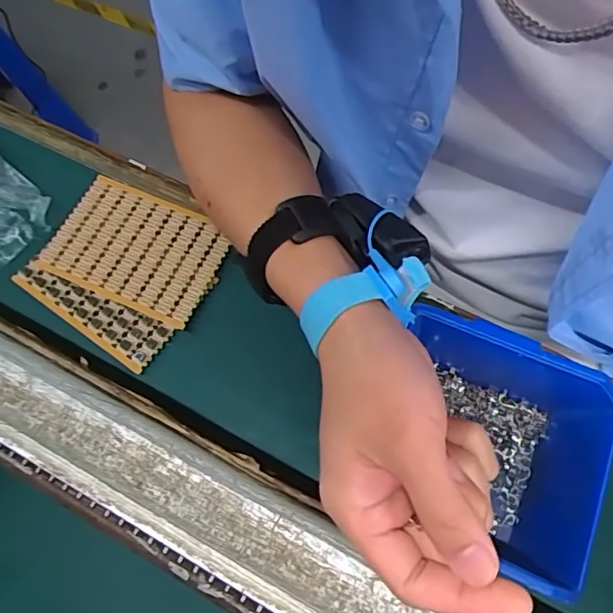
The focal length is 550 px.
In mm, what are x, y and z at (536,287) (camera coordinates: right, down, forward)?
(165, -14, 392)

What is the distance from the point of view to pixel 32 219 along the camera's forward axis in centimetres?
41.9

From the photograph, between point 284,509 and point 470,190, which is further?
point 470,190

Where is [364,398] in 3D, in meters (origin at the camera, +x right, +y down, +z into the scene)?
(0.025, 0.039, 0.235)

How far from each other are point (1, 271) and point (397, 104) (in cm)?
31.1

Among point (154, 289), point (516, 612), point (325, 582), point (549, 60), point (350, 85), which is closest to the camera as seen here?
point (516, 612)

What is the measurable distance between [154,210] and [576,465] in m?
0.337

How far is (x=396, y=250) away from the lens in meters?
0.312

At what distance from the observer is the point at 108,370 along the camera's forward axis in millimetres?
338

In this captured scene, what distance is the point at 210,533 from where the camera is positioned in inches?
11.00

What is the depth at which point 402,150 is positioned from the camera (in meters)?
0.344

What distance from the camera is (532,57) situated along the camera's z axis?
232mm

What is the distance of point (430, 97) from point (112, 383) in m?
0.239

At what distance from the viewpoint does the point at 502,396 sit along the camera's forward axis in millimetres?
356

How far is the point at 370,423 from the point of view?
22.9cm

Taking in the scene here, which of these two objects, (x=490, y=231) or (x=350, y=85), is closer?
(x=350, y=85)

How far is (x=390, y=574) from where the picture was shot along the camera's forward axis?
0.734 feet

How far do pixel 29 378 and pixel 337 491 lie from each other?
0.190 m

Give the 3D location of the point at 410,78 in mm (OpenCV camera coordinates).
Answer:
(54, -119, 285)

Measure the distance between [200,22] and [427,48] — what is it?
13.9 centimetres

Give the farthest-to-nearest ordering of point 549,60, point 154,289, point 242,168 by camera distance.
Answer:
point 154,289
point 242,168
point 549,60

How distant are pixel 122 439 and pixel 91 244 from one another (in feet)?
0.571

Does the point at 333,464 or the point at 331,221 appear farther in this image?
the point at 331,221
